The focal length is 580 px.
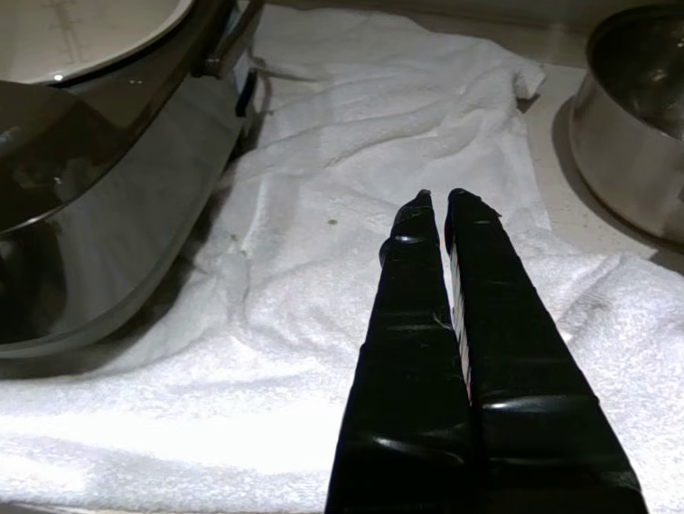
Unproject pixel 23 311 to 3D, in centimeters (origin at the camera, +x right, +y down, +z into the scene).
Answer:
(-17.9, 3.1, 35.4)

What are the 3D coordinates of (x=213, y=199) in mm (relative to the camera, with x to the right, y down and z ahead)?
(-109, -49, 516)

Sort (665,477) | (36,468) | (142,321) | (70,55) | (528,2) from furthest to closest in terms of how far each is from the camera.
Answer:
(528,2) > (70,55) > (142,321) > (36,468) > (665,477)

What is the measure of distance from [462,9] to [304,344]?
47.8 cm

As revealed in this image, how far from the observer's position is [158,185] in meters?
0.385

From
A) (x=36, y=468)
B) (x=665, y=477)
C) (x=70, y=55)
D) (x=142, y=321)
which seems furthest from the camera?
(x=70, y=55)

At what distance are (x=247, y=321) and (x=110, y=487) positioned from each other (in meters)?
0.133

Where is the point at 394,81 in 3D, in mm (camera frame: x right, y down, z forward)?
(56, -184, 612)

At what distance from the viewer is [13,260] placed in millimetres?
325

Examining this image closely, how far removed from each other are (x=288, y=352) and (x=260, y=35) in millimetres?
412

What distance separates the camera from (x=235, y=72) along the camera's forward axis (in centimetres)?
47.7

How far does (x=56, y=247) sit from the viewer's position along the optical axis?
0.330 m

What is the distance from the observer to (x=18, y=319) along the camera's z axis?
1.176 feet

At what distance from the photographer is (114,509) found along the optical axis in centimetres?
37.7

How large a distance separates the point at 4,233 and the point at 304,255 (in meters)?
0.218

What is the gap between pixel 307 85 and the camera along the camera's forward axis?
0.625m

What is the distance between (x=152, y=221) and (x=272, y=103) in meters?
0.265

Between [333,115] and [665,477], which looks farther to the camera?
[333,115]

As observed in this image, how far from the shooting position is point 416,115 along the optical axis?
58.0cm

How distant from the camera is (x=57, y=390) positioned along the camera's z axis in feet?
1.350

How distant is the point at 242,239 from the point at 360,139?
0.501ft

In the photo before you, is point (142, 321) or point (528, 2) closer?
point (142, 321)

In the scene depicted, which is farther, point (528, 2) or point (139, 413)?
point (528, 2)
